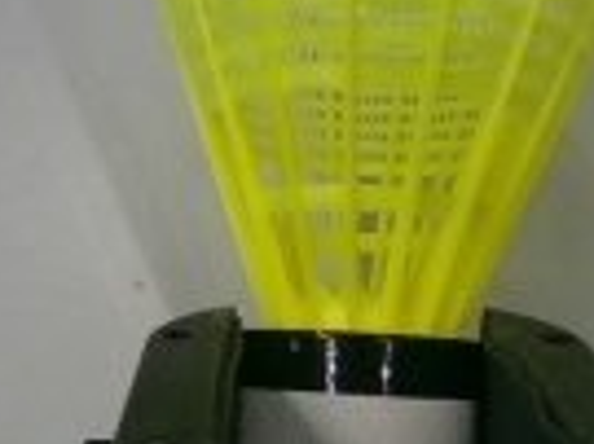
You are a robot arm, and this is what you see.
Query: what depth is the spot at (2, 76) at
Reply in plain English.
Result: The estimated depth of the spot at (2, 76) from the camera is 15.7 cm.
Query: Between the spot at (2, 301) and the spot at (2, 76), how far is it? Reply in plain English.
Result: The straight-line distance between the spot at (2, 76) and the spot at (2, 301) is 4.0 cm.
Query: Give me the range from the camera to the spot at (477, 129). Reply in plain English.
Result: Looking through the camera, the spot at (477, 129) is about 8.0 cm away.
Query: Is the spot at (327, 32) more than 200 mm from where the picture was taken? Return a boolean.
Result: false
